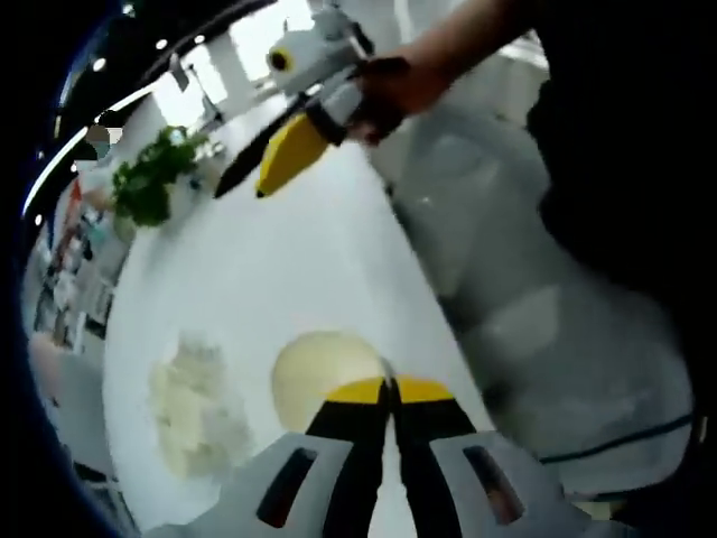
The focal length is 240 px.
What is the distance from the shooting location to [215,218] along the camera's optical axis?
46.9 cm

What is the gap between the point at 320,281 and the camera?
30.3 centimetres

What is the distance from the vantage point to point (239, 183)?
195 mm

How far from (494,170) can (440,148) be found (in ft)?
0.237

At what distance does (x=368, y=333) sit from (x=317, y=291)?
0.292 feet

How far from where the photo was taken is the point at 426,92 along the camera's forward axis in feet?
0.582

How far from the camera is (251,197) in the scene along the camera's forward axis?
1.517ft

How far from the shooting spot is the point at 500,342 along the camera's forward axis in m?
0.208

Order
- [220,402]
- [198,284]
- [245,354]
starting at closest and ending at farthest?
[220,402]
[245,354]
[198,284]

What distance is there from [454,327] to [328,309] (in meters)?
0.149

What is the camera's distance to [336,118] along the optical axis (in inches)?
4.74

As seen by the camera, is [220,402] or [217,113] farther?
[217,113]

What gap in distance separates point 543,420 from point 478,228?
0.200 m

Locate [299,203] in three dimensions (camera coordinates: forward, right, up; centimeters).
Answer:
(40.1, -15.2, 13.1)

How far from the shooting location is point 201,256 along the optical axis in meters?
0.408

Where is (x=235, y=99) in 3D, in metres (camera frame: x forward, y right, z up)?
(3.000, -2.876, 3.434)

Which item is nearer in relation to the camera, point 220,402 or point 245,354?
point 220,402
